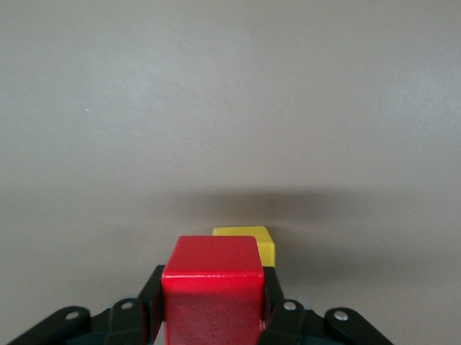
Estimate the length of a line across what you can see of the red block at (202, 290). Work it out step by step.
Real size ≈ 4.8 cm
Edge pixels: (162, 290), (263, 290)
Size in the image = 263 − 162 = 101 px
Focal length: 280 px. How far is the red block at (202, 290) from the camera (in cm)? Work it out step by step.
Depth = focal length × real size ÷ size in the image = 280 × 4.8 ÷ 101 = 13.3 cm
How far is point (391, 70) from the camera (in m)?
0.258
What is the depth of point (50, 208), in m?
0.262
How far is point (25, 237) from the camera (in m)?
0.265
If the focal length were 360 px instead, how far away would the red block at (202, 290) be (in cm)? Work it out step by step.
Depth = focal length × real size ÷ size in the image = 360 × 4.8 ÷ 101 = 17.1 cm
